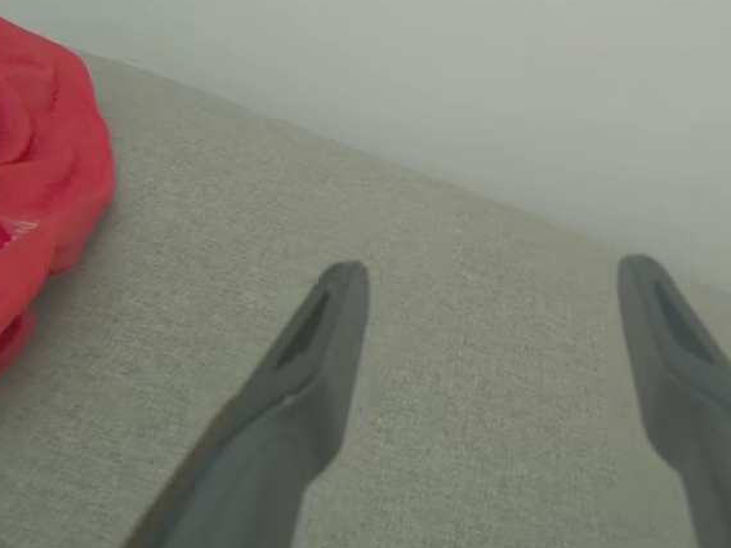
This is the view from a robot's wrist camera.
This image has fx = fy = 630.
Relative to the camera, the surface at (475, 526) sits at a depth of 10.0 inches.
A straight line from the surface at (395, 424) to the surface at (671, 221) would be 18.5 inches long.
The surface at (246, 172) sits 16.1 inches from the camera.
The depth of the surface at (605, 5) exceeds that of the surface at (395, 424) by 9.3 inches.
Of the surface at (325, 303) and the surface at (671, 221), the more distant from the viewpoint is the surface at (671, 221).
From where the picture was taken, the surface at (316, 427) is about 3.4 inches away.
